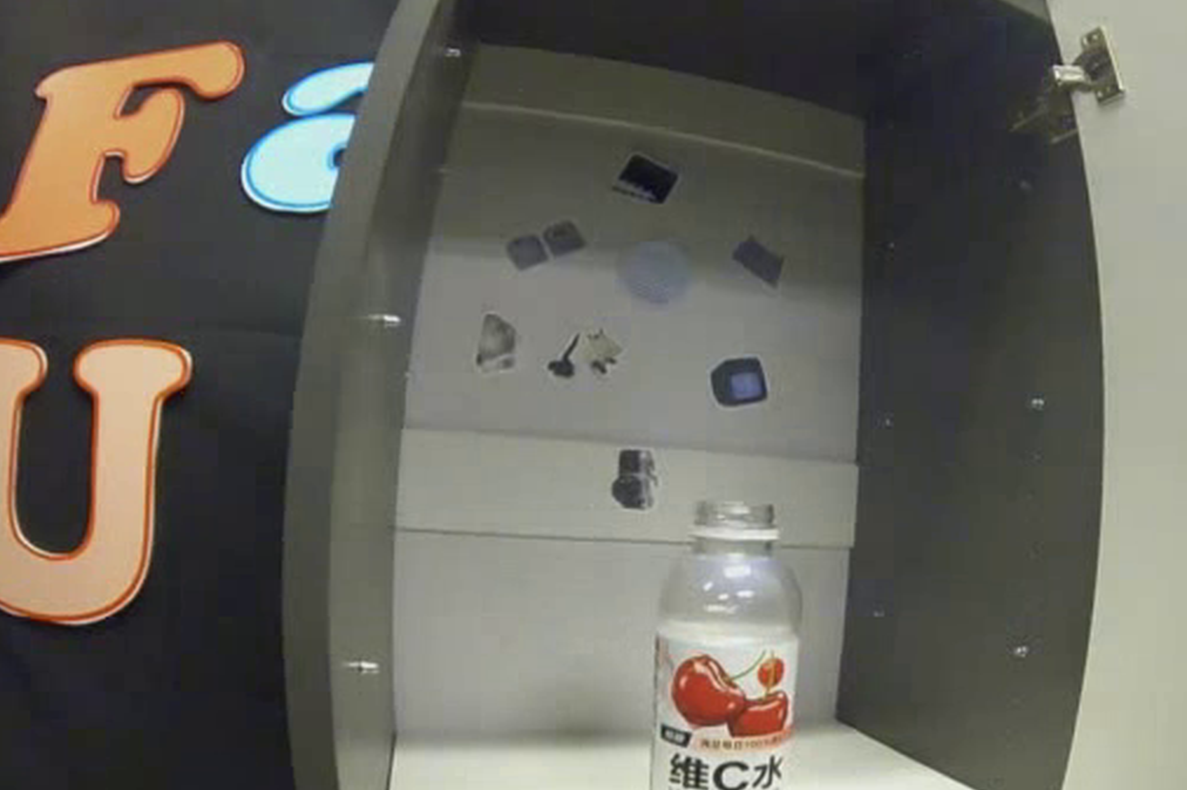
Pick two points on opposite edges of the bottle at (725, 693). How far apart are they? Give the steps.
Actual size ≈ 2.5 cm
Opposite edges: (656, 688), (794, 698)
Apparent size = √((794 − 656)² + (698 − 688)²) = 138 px
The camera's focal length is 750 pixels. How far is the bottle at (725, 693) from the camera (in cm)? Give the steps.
Depth = focal length × actual size ÷ apparent size = 750 × 2.5 ÷ 138 = 13.6 cm
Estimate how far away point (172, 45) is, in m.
0.230
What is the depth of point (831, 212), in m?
0.267
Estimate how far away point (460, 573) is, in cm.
22.6
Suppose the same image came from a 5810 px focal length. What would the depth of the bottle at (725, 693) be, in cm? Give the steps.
Depth = focal length × actual size ÷ apparent size = 5810 × 2.5 ÷ 138 = 105.3 cm
